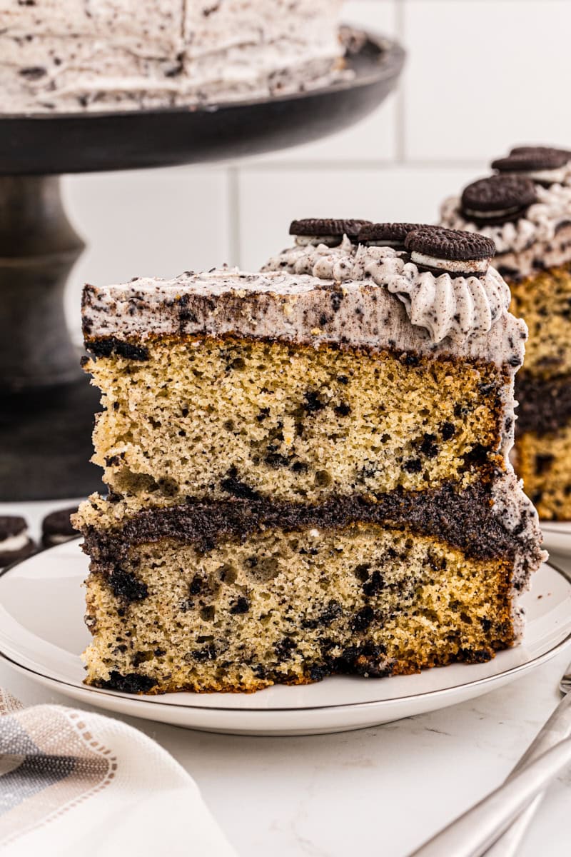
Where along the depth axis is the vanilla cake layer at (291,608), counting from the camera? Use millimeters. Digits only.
471
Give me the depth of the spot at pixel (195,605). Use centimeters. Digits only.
46.8
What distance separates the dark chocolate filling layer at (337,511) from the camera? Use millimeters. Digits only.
467
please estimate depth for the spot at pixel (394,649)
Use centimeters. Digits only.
47.3
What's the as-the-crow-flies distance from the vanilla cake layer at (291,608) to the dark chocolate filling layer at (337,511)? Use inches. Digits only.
1.1
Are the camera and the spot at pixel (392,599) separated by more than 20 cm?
Yes.
